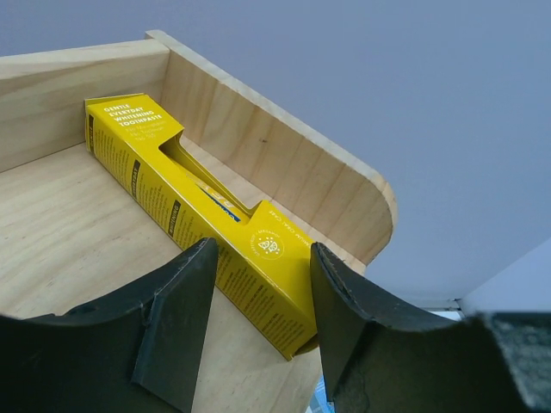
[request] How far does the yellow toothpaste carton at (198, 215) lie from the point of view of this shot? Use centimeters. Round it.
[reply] 15 cm
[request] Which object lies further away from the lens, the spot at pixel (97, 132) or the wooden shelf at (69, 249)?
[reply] the spot at pixel (97, 132)
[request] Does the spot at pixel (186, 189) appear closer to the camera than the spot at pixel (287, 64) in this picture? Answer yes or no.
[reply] yes
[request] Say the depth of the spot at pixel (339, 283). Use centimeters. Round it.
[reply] 10 cm
